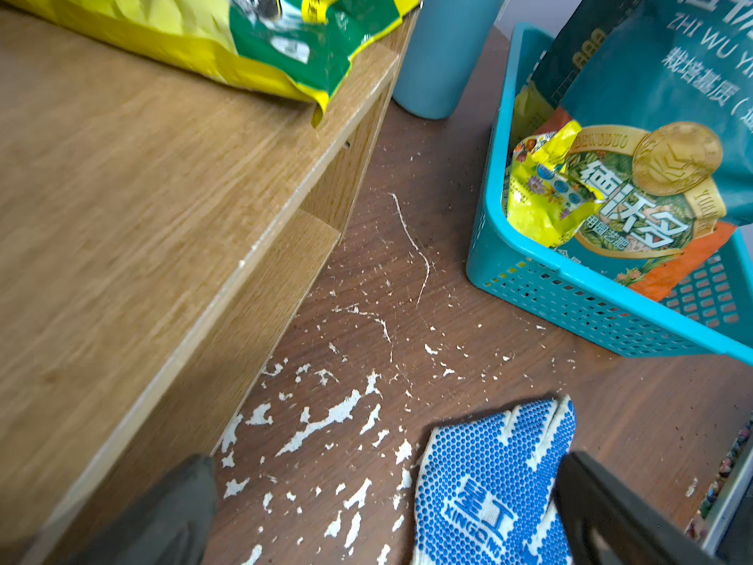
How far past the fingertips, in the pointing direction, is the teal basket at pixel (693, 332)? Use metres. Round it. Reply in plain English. Along the tool axis, the teal basket at pixel (693, 332) sits beyond the tool tip by 0.15 m.
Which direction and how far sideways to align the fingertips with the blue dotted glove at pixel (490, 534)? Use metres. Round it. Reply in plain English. Seen from the wrist camera, the blue dotted glove at pixel (490, 534) is offset from the fingertips by 0.08 m right.
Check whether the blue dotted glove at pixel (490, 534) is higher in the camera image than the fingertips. No.
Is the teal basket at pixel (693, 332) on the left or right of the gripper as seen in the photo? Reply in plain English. The teal basket at pixel (693, 332) lies to the gripper's right.
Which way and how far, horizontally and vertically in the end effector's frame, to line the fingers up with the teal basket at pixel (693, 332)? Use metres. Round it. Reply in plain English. To center the teal basket at pixel (693, 332) on the tool axis, the gripper moves 0.23 m right and 0.07 m down.
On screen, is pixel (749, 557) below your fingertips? Yes.
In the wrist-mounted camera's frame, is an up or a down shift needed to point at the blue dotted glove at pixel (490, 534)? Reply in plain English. To line up on the blue dotted glove at pixel (490, 534), the camera view shows the gripper should go down.
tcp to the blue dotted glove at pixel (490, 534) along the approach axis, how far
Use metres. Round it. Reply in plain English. The fingertips would come level with the blue dotted glove at pixel (490, 534) after a forward move of 0.08 m.
